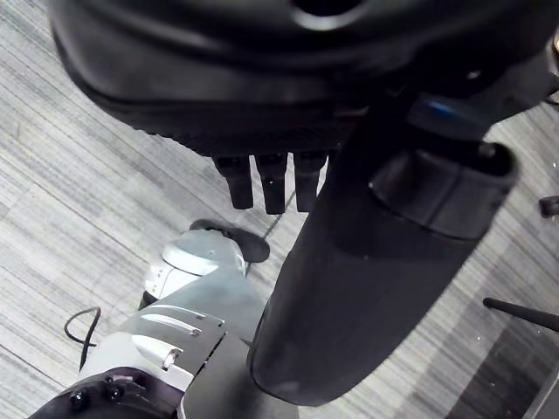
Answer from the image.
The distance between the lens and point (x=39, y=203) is 57 centimetres.
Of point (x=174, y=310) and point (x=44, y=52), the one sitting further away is point (x=44, y=52).
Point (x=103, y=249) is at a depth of 60 centimetres.
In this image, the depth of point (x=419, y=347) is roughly 78 centimetres.
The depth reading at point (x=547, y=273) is 89 centimetres.
